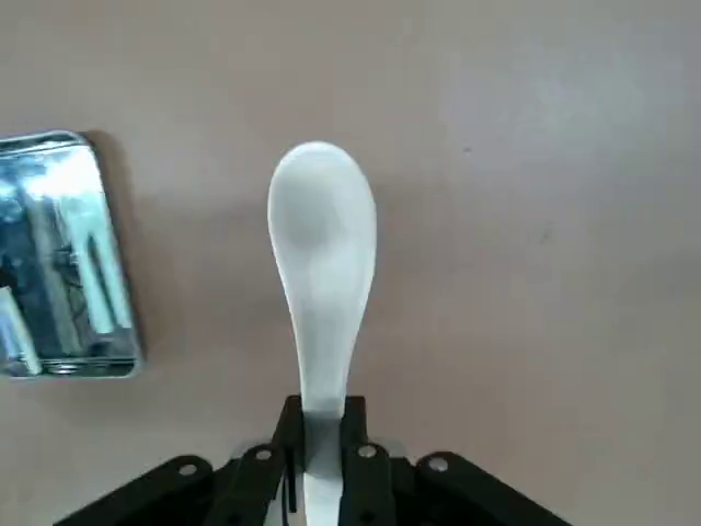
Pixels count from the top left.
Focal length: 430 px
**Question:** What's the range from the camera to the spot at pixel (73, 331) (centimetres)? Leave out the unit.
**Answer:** 48.4

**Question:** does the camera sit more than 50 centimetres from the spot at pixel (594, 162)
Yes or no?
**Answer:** No.

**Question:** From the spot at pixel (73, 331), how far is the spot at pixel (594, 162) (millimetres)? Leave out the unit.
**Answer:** 560

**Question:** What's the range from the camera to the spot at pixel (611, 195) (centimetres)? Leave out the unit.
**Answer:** 34.7

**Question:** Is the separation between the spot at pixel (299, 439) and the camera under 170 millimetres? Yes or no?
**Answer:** Yes.

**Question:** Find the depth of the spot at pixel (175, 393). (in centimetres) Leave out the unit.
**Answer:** 48.5

